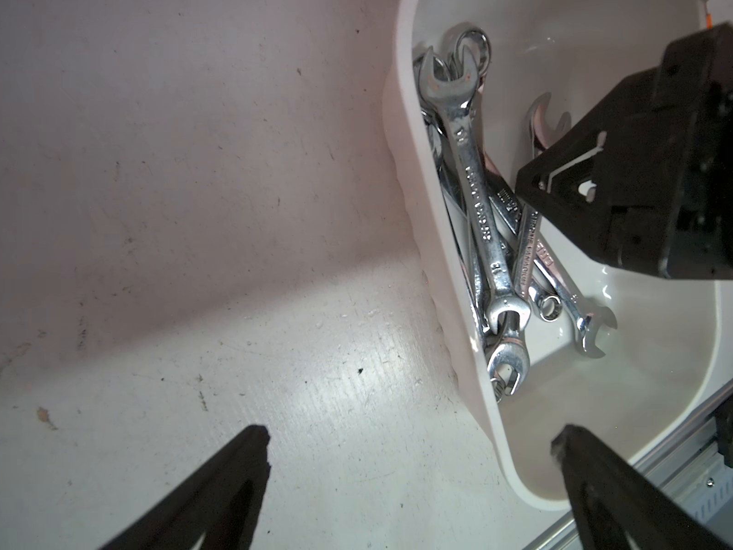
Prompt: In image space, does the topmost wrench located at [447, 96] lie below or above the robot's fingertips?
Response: The topmost wrench located at [447, 96] appears above the robot's fingertips in the photo.

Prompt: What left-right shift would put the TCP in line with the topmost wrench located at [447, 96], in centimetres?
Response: From here, 1.8 cm to the right.

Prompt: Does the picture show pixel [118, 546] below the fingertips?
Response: Yes.

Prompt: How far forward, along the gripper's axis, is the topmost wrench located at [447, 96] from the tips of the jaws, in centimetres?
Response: Estimated 11.6 cm.

